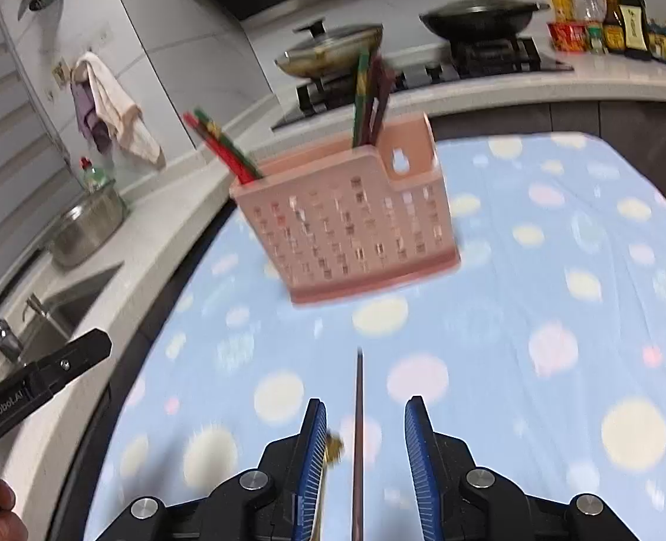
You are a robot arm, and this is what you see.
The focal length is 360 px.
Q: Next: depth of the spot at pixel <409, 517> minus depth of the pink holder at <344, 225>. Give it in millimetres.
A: -137 mm
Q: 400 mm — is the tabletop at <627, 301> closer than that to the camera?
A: Yes
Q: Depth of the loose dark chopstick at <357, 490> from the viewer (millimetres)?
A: 217 mm
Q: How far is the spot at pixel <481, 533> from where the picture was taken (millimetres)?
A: 55 mm
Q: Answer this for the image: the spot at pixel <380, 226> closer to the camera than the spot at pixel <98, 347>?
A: No
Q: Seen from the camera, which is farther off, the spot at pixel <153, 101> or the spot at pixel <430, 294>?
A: The spot at pixel <153, 101>
